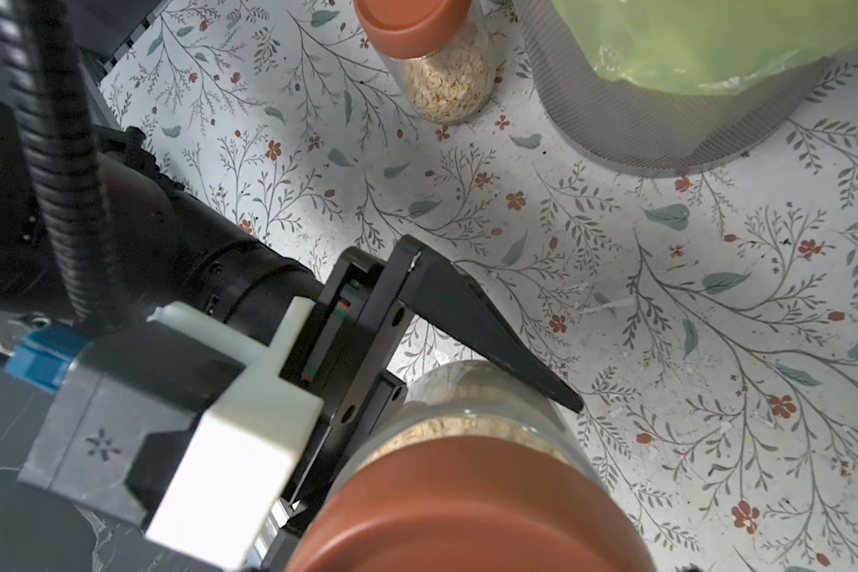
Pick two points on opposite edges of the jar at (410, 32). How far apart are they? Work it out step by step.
Actual size ≈ 8.2 cm
Edge pixels: (371, 45), (480, 10)
Size in the image = √((480 − 371)² + (45 − 10)²) = 114 px
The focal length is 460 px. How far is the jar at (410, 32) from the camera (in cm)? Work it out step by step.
Distance from the camera = focal length × actual size / size in the image = 460 × 8.2 / 114 = 33.1 cm
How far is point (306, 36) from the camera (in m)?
0.468
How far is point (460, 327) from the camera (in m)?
0.165
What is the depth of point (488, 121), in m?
0.404
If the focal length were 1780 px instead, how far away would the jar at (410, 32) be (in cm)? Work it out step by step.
Distance from the camera = focal length × actual size / size in the image = 1780 × 8.2 / 114 = 128.0 cm
